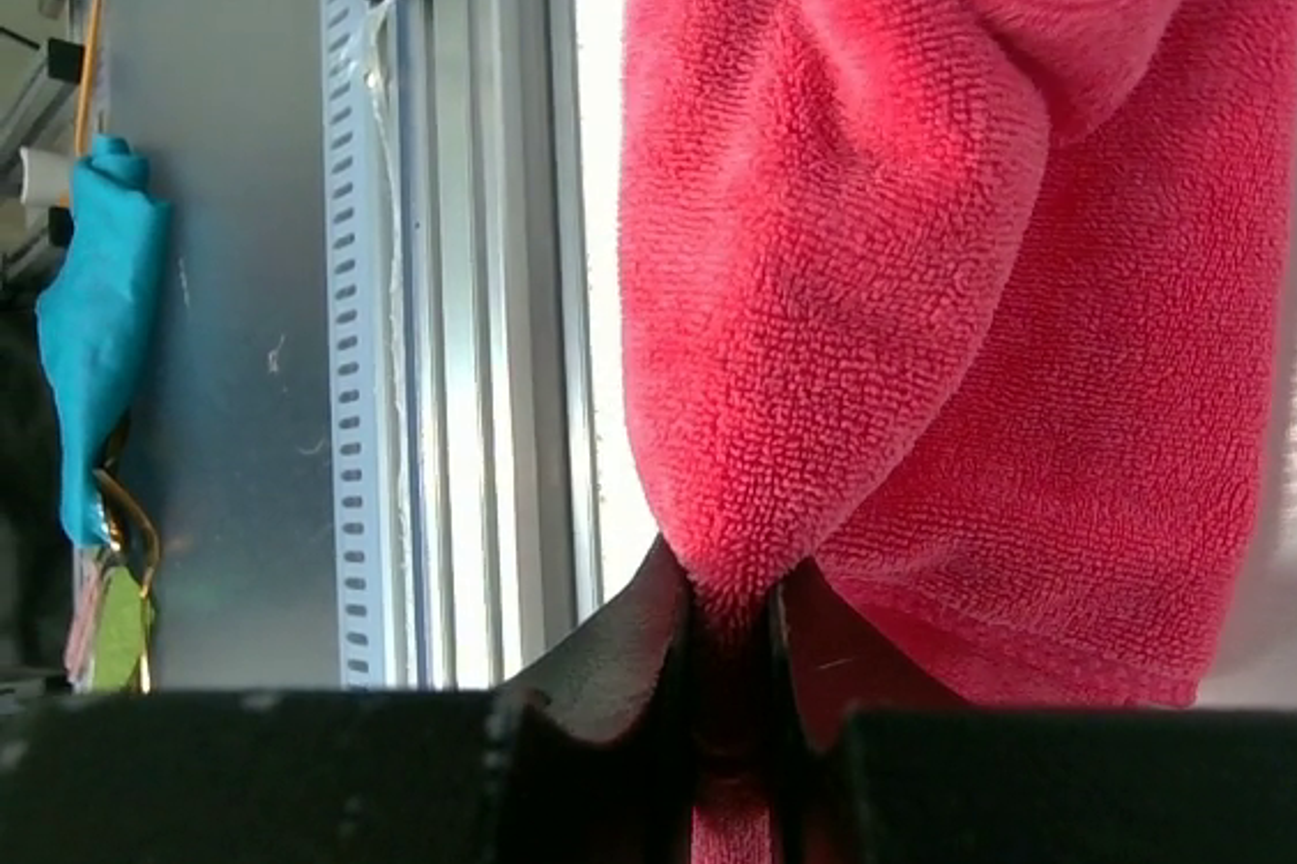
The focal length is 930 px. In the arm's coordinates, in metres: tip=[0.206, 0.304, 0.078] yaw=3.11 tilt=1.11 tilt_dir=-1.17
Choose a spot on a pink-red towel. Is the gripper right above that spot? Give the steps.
Pink-red towel: at (954, 206)
Spot straight below the gripper: (942, 503)
Error right in the picture ≈ 0.046 m
Error up in the picture ≈ 0.039 m
Picture right, in the arm's axes = (cos(yaw), sin(yaw)) = (cos(3.11), sin(3.11)) = (-1.000, 0.032)
Picture up, in the arm's axes = (-sin(yaw), cos(yaw)) = (-0.032, -1.000)
Move = error right × picture right + error up × picture up = 0.046 × (-1.000, 0.032) + 0.039 × (-0.032, -1.000) = (-0.047, -0.038) m
Goal = tip + move = (0.206, 0.304) + (-0.047, -0.038) = (0.159, 0.266) m
Distance to move = √((-0.047)² + (-0.038)²) = 0.060 m
Lined up (within 0.02 m)? 0.060 ≥ 0.02, so no
